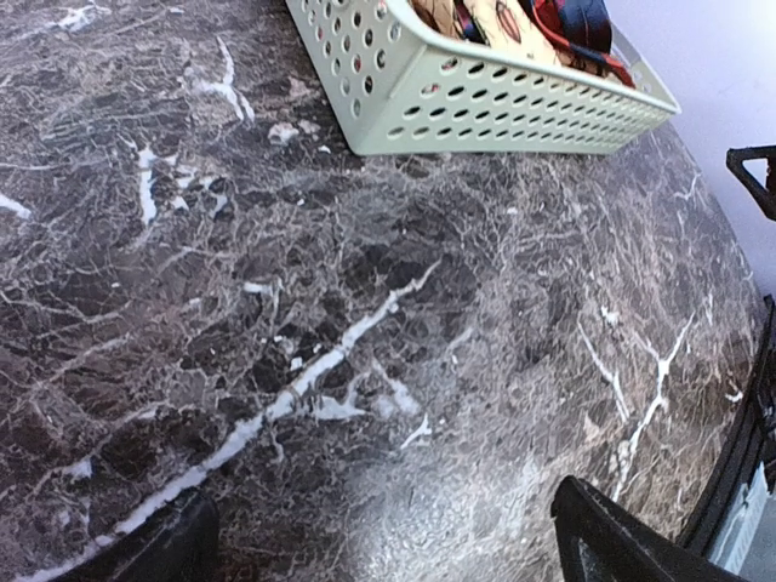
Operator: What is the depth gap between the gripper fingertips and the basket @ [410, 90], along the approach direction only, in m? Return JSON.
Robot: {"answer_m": 0.110}
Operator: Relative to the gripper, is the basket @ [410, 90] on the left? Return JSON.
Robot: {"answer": false}
